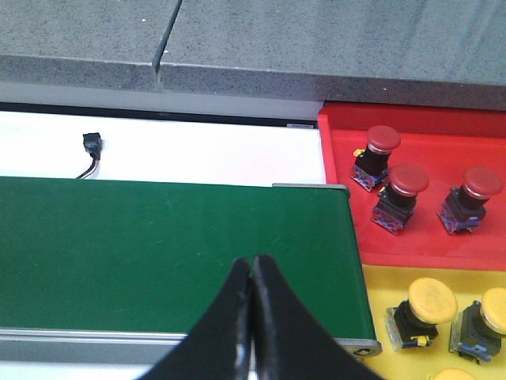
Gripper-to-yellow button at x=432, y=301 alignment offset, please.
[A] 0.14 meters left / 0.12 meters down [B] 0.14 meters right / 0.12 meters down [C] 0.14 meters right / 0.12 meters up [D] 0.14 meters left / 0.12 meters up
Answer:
B
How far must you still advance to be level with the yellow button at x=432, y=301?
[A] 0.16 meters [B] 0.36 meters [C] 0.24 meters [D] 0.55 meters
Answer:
A
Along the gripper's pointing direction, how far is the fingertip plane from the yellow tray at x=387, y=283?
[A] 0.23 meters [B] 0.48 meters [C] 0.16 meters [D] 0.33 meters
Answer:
A
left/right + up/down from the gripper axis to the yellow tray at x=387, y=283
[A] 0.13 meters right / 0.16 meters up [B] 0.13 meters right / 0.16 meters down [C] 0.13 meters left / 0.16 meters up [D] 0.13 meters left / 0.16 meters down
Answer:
B
